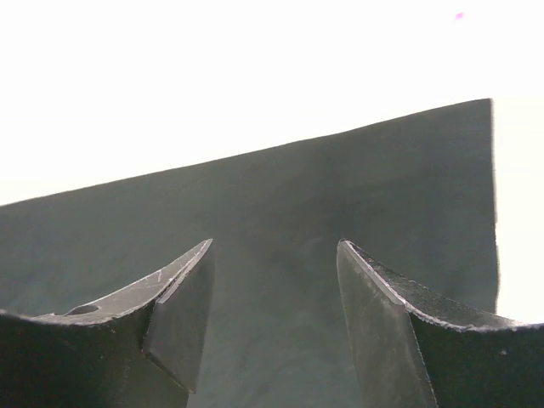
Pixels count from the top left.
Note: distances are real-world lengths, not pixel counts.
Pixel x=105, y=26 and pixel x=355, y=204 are 20 centimetres apart.
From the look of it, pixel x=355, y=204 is 20 centimetres from the camera.
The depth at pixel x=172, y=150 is 23 centimetres.
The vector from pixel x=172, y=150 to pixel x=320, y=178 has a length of 10 centimetres.
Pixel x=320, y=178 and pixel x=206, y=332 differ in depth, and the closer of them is pixel x=320, y=178.
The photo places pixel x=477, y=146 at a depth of 18 centimetres.
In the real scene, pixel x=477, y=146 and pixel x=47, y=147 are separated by 30 centimetres, point to point.
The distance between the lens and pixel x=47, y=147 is 26 centimetres.
